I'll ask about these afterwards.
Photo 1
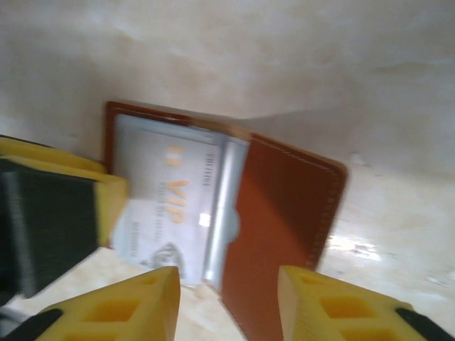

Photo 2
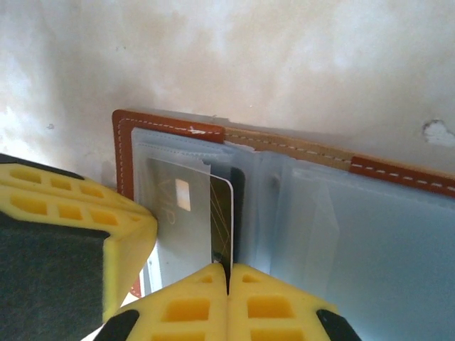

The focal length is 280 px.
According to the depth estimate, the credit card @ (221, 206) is 4.0 inches from the camera.
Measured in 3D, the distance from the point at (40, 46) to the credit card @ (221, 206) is 5.1 inches.
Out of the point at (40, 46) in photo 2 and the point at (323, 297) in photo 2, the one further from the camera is the point at (40, 46) in photo 2.
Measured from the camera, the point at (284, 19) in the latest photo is 3.2 inches away.
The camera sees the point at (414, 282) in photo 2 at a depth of 3.2 inches.
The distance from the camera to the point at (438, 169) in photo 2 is 2.9 inches.
